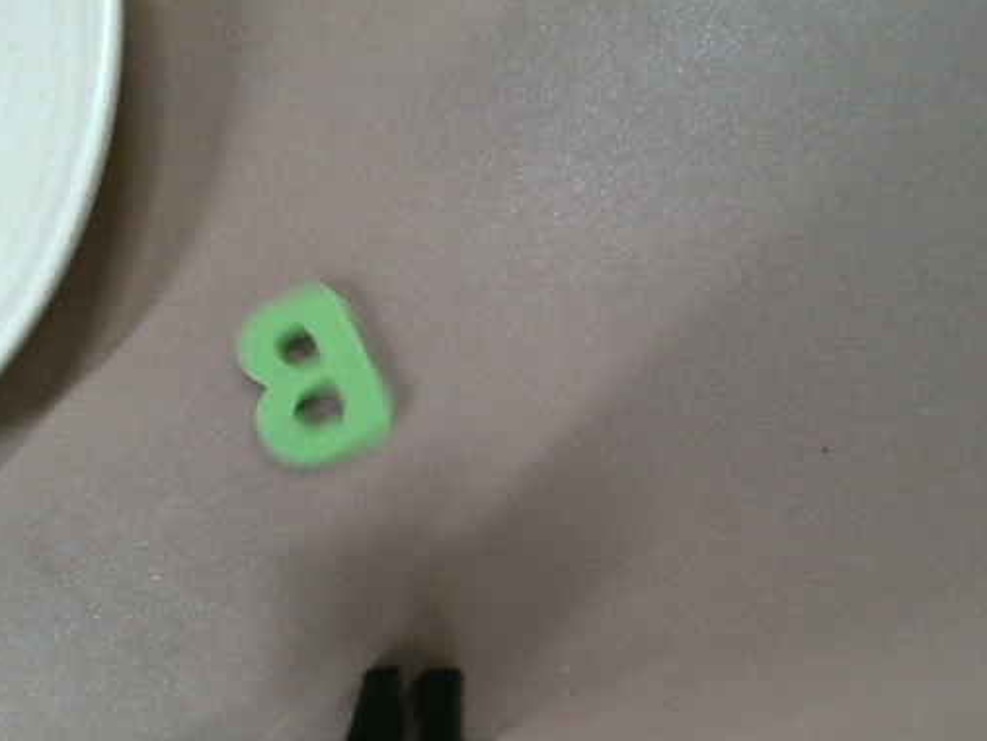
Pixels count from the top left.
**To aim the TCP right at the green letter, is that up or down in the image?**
Up

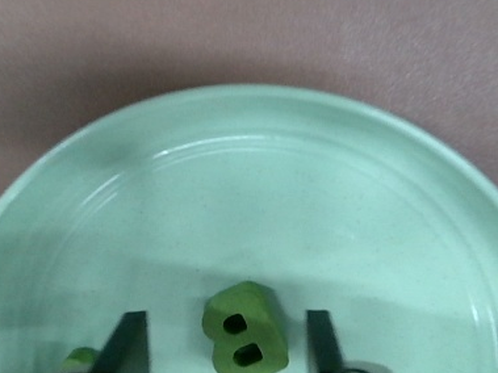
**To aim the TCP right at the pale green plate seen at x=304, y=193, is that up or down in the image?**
Up

